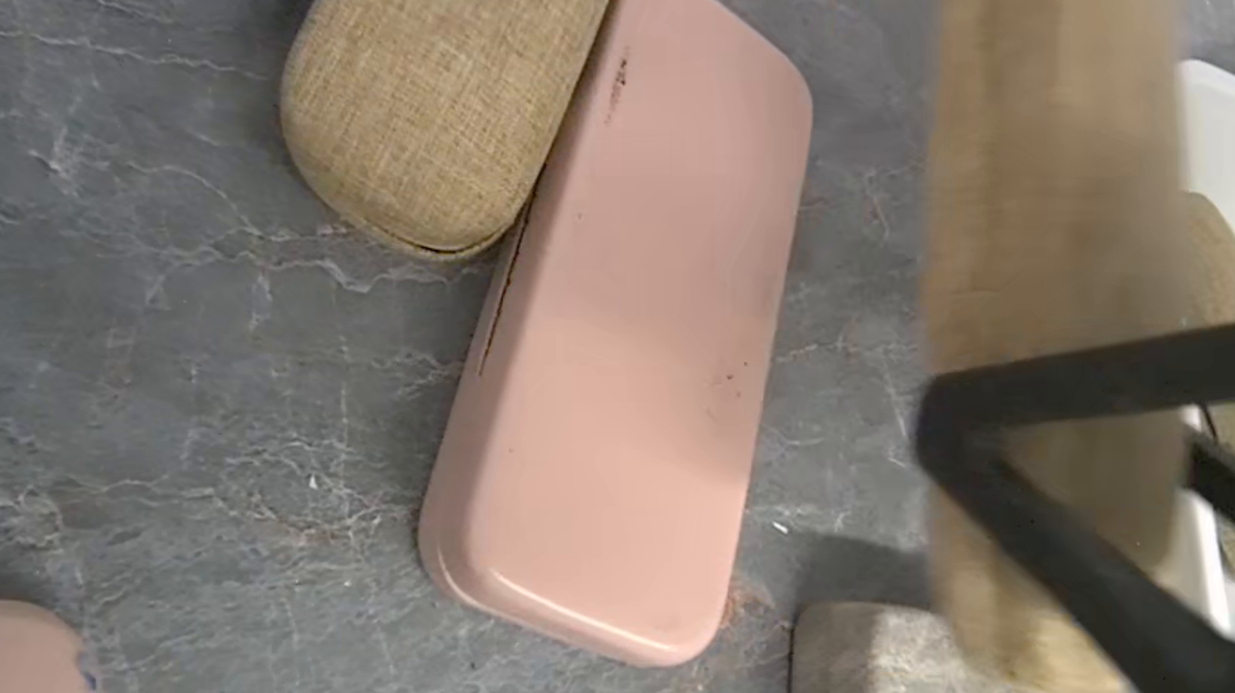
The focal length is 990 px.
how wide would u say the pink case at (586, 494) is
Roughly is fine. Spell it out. seven centimetres
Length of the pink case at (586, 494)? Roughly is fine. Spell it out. sixteen centimetres
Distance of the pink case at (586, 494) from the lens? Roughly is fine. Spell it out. twenty-two centimetres
